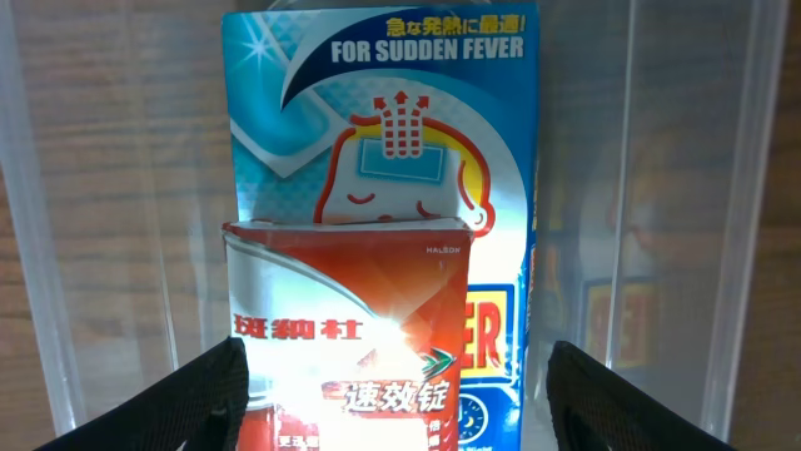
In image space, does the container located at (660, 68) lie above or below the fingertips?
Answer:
above
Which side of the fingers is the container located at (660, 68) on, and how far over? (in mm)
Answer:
right 109
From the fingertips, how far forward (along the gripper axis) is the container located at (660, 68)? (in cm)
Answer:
10.9
